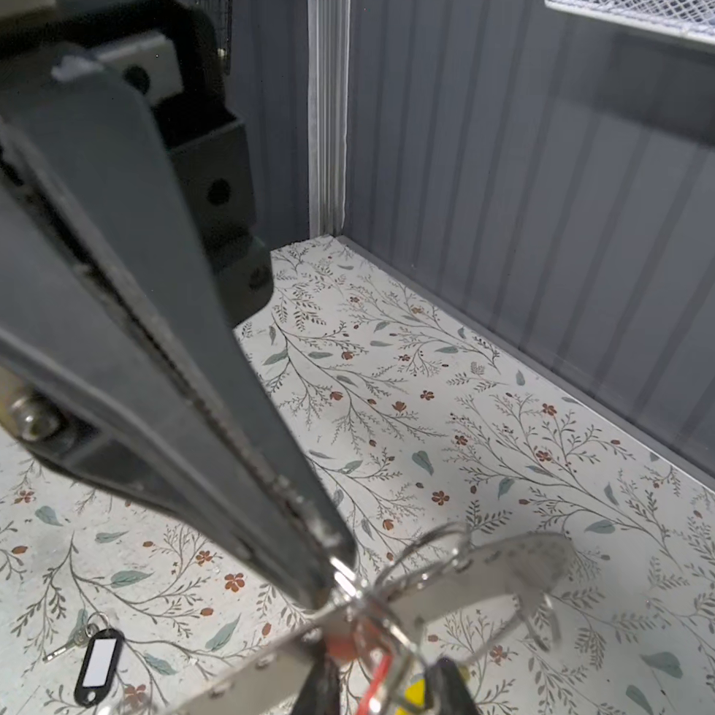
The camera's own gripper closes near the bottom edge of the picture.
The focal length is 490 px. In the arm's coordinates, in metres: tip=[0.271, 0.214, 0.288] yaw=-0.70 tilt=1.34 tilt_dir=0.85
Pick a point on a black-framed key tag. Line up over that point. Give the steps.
Black-framed key tag: at (98, 666)
Spot straight below the gripper: (379, 685)
Error right in the picture ≈ -0.170 m
Error up in the picture ≈ 0.116 m
Picture right, in the arm's axes = (cos(yaw), sin(yaw)) = (cos(-0.70), sin(-0.70)) = (0.765, -0.644)
Picture up, in the arm's axes = (-sin(yaw), cos(yaw)) = (0.644, 0.765)
Move = error right × picture right + error up × picture up = -0.170 × (0.765, -0.644) + 0.116 × (0.644, 0.765) = (-0.055, 0.198) m
Target = tip + move = (0.271, 0.214) + (-0.055, 0.198) = (0.216, 0.412) m
Length of the move = √((-0.055)² + 0.198²) = 0.205 m
Lined up before moving (within 0.02 m)? 0.205 ≥ 0.02, so no
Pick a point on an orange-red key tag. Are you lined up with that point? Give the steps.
Orange-red key tag: at (369, 699)
Spot straight below the gripper: (379, 685)
Error right in the picture ≈ -0.003 m
Error up in the picture ≈ -0.007 m
Picture right, in the arm's axes = (cos(yaw), sin(yaw)) = (cos(-0.70), sin(-0.70)) = (0.765, -0.644)
Picture up, in the arm's axes = (-sin(yaw), cos(yaw)) = (0.644, 0.765)
Move = error right × picture right + error up × picture up = -0.003 × (0.765, -0.644) + (-0.007) × (0.644, 0.765) = (-0.007, -0.003) m
Target = tip + move = (0.271, 0.214) + (-0.007, -0.003) = (0.264, 0.211) m
Length of the move = √((-0.007)² + (-0.003)²) = 0.008 m
Lined up (within 0.02 m)? 0.008 < 0.02, so yes
